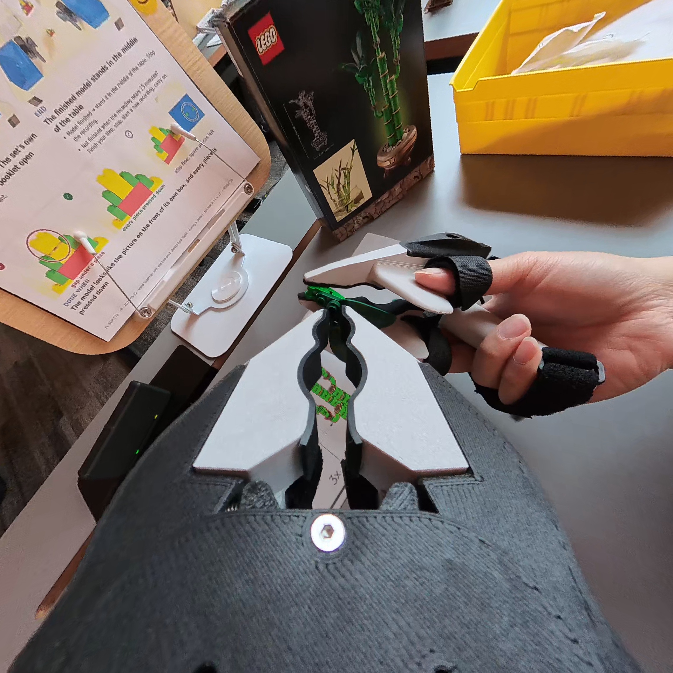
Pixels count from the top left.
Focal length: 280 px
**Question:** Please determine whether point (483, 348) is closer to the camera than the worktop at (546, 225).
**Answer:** Yes.

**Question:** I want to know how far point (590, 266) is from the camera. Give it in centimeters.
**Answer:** Depth: 14.5 centimetres.

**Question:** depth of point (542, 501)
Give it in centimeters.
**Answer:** Approximately 5.8 centimetres.

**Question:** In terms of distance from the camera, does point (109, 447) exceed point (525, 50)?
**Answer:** No.

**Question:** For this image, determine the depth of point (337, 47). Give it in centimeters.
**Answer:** About 28.2 centimetres from the camera.

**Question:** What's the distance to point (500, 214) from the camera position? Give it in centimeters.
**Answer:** Around 37.0 centimetres.

